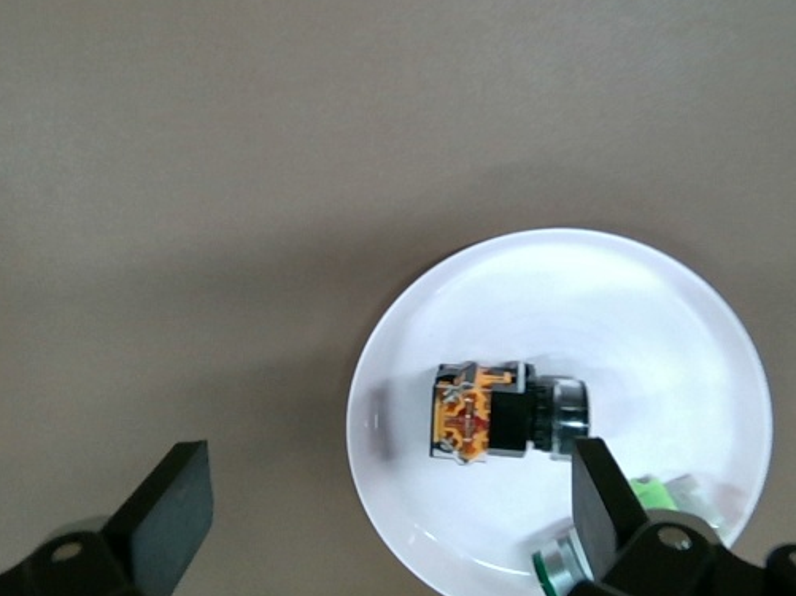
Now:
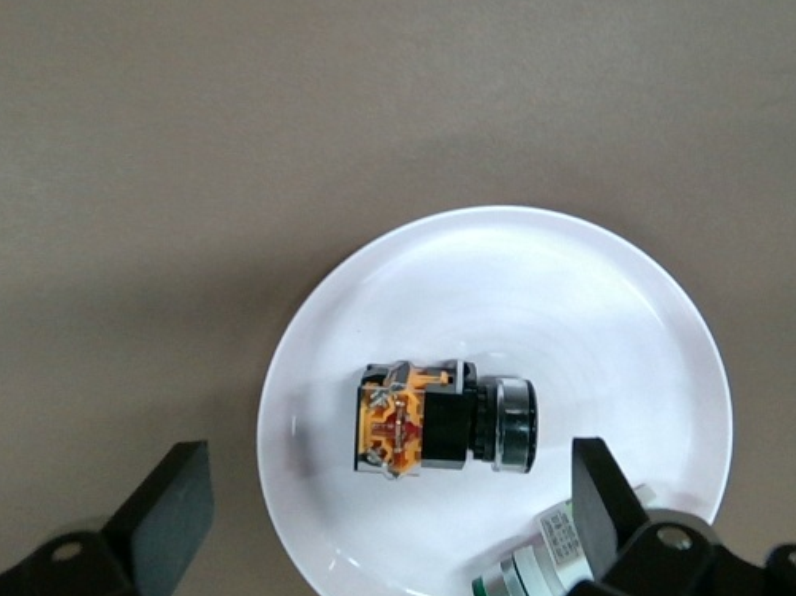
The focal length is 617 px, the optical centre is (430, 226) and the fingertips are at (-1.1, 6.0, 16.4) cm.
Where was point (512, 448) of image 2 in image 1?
[568, 441]
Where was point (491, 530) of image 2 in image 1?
[549, 510]
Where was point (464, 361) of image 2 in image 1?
[525, 363]
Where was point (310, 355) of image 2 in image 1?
[390, 356]
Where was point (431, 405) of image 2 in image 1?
[496, 402]
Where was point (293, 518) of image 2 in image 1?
[377, 497]
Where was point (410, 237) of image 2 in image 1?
[476, 255]
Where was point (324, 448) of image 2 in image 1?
[403, 437]
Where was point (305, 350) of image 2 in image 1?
[386, 352]
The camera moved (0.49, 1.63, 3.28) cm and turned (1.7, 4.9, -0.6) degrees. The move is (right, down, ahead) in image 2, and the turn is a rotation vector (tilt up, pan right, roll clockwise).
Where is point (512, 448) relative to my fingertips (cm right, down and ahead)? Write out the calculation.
Same point in image 1: (568, 441)
Lens distortion: small
Without the rotation = (568, 441) rotated by (-1.7, -4.9, 0.6) degrees = (512, 459)
Disparity in y = 459 - 448 = 11 px
Pixels from centre = 459 - 226 = 233 px
Depth = (focal length · move down - pixels from centre · move ahead) / disparity = (617 · 1.63 - 233 · 3.28) / 11 = (1005.71 - 764.24) / 11 = 241.47 / 11 = 22.0 cm
Right of the camera = (x - centre x) · depth / focal length = (512 - 430) · 22.0 / 617 = 2.9 cm
Down from the camera = (y - centre y) · depth / focal length = (448 - 226) · 22.0 / 617 = 7.9 cm
Offset = (right, down, depth) - fingertips = (2.9, 7.9, 22.0) - (-1.1, 6.0, 16.4) = (4.0, 1.9, 5.6) cm
Between the fingers? no
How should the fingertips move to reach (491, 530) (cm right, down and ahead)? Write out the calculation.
Same point in image 1: (549, 510)
Lens distortion: small
Without the rotation = (549, 510) rotated by (-1.7, -4.9, 0.6) degrees = (493, 530)
Disparity in x = 493 - 491 = 2 px, too small to triangulate
Estimated depth ≈ 25.4 cm
Right of the camera = (x - centre x) · depth / focal length = (491 - 430) · 25.4 / 617 = 2.5 cm
Down from the camera = (y - centre y) · depth / focal length = (530 - 226) · 25.4 / 617 = 12.5 cm
Offset = (right, down, depth) - fingertips = (2.5, 12.5, 25.4) - (-1.1, 6.0, 16.4) = (3.6, 6.5, 9.0) cm
Between the fingers? no
